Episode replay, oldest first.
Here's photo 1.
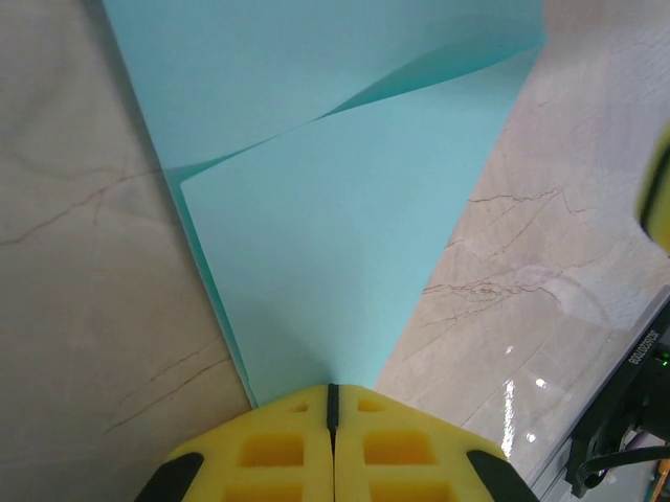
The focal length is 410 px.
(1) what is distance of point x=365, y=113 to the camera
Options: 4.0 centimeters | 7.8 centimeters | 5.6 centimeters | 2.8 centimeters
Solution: 7.8 centimeters
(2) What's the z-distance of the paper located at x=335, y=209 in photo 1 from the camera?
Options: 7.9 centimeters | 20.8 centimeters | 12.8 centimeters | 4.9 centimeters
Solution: 7.9 centimeters
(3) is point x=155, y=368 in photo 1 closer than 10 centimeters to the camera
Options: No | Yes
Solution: Yes
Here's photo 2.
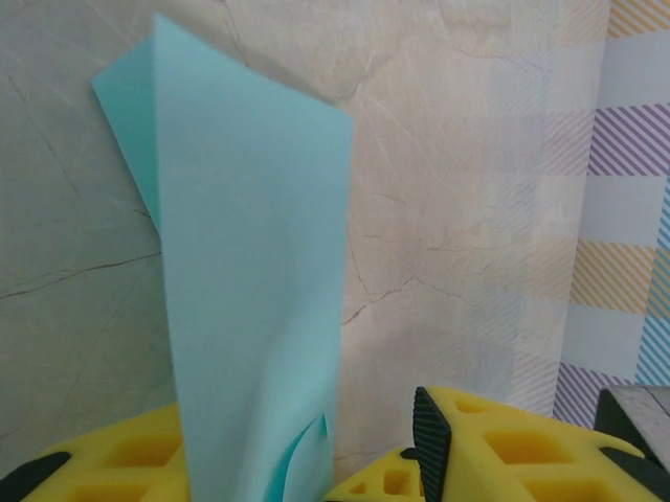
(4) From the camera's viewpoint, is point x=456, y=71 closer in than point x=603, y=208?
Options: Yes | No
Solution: Yes
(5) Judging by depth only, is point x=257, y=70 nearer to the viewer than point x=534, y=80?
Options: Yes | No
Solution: Yes
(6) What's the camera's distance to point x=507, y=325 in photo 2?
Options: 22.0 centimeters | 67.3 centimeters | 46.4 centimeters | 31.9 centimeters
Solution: 31.9 centimeters
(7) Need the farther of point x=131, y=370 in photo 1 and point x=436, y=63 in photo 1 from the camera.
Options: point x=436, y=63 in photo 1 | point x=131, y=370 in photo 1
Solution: point x=436, y=63 in photo 1
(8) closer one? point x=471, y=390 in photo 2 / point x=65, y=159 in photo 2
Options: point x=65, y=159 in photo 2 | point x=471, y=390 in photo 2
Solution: point x=65, y=159 in photo 2
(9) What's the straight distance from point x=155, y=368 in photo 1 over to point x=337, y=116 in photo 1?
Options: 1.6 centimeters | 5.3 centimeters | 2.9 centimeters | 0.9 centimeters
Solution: 5.3 centimeters
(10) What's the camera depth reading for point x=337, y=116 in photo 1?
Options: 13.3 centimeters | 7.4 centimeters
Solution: 7.4 centimeters
